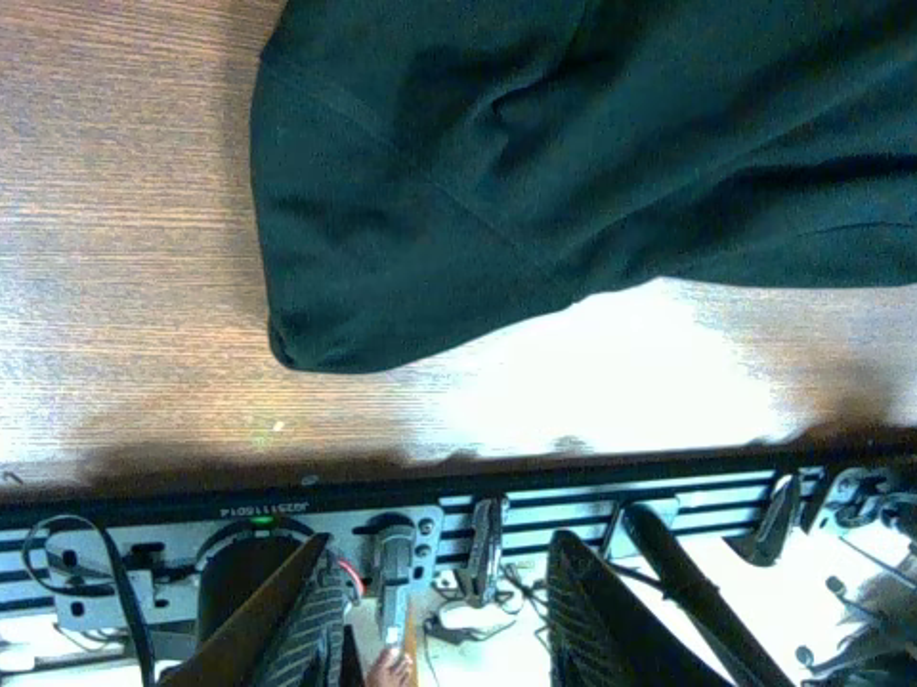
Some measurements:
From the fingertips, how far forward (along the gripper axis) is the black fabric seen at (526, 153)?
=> 22.5 centimetres ahead.
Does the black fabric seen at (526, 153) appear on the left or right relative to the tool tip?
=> Right for the black fabric seen at (526, 153).
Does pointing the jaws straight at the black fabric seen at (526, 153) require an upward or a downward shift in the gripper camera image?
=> Up.
